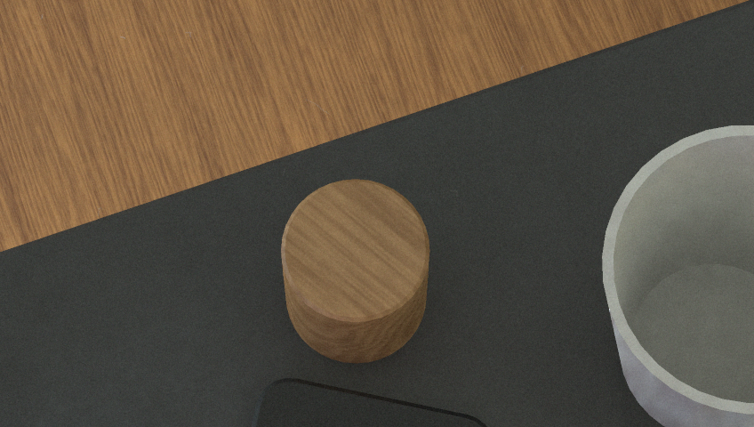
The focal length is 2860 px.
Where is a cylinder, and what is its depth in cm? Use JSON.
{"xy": [356, 270], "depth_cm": 80.7}
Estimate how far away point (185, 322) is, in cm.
85.5
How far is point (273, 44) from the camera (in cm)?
179.6
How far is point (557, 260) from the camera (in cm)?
86.1
